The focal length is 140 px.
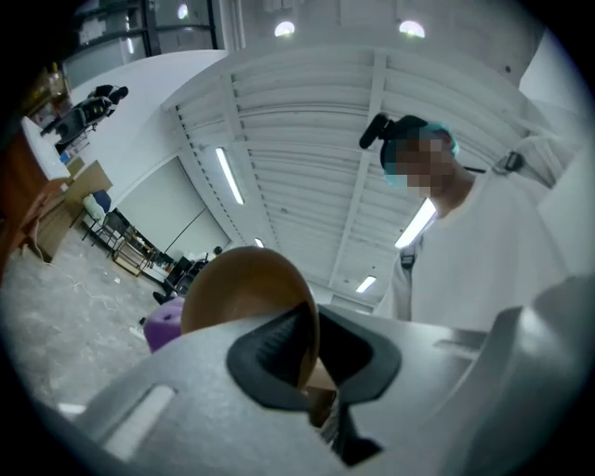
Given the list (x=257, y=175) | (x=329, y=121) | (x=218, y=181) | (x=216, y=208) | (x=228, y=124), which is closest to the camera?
(x=329, y=121)

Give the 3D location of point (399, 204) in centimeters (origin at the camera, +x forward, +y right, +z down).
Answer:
(187.4, 141.4, -46.8)

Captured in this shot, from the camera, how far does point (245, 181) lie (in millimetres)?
2730

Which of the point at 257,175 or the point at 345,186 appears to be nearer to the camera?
the point at 345,186

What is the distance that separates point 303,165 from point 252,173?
109.7 centimetres

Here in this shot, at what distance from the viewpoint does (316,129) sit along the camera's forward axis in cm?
154.7

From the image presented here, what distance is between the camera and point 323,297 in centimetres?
514.5

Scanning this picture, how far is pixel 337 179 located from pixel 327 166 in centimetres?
24.6

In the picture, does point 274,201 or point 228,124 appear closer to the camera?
point 228,124

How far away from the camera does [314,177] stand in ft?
7.059

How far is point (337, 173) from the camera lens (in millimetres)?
1942

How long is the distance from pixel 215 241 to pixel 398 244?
5.407 metres

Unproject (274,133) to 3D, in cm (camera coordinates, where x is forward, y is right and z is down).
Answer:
(177.8, -45.0, -150.9)

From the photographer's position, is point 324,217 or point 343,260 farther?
point 343,260

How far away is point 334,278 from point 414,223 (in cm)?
334.4

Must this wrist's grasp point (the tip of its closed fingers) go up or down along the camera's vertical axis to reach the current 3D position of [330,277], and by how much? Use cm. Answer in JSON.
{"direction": "down", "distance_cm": 143.4}

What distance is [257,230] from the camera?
4.370 metres

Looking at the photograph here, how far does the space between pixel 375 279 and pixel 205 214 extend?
5.495m

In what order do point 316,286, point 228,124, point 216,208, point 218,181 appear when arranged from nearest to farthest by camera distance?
point 228,124
point 218,181
point 216,208
point 316,286

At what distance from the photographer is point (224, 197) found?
3744 mm

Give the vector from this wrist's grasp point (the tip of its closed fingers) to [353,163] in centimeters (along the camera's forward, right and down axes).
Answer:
(161.1, 64.2, -103.5)

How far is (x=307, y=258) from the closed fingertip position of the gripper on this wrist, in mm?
4484

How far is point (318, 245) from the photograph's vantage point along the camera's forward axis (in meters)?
3.680

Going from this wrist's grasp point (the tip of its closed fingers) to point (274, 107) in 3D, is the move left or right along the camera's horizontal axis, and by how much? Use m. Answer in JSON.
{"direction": "left", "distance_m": 0.413}

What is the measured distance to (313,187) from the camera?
2.320 meters

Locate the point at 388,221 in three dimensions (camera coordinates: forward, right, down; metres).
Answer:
(2.198, 1.409, -0.243)

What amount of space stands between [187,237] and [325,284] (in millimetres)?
5085
